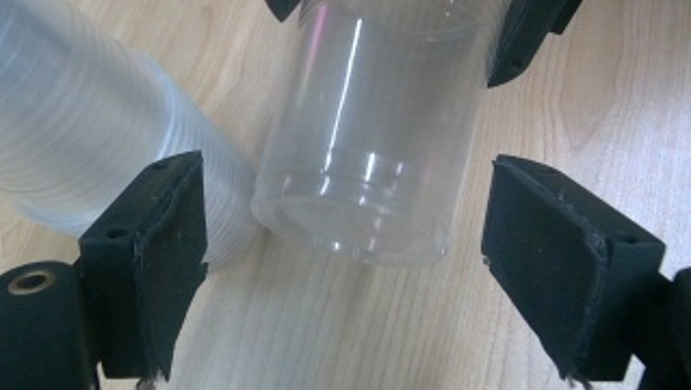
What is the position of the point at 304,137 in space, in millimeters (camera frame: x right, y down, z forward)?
(-10, -14, 116)

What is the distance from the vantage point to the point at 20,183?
5.03 inches

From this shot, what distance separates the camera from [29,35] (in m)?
0.106

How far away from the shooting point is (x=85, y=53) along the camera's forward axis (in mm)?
124

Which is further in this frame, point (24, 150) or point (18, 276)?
point (24, 150)

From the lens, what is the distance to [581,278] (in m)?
0.077

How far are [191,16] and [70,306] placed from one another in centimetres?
27.6

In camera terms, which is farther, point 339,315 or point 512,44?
point 339,315

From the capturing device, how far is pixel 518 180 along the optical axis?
94 mm

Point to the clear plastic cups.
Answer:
(364, 128)

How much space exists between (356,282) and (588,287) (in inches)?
5.74

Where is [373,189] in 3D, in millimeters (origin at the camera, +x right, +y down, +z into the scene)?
(6, -1, 112)

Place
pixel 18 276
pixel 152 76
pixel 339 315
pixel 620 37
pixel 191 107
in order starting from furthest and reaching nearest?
1. pixel 620 37
2. pixel 339 315
3. pixel 191 107
4. pixel 152 76
5. pixel 18 276

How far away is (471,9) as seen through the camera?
0.120 metres

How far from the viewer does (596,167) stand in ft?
0.704

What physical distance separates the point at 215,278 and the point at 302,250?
0.150 ft

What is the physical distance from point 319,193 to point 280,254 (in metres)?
0.121

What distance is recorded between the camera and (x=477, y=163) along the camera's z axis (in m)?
0.225
